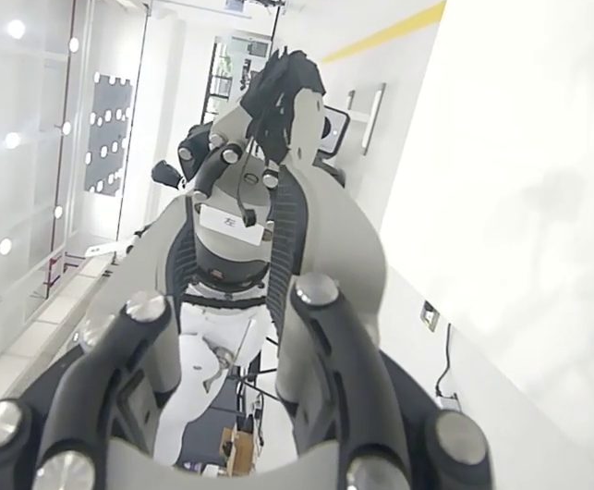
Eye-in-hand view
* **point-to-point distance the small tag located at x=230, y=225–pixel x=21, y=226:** 25.2 ft
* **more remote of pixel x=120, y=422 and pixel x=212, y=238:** pixel x=212, y=238
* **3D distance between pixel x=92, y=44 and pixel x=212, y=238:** 29.1 ft
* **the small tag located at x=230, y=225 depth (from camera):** 0.8 ft
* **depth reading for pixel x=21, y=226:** 20.7 ft
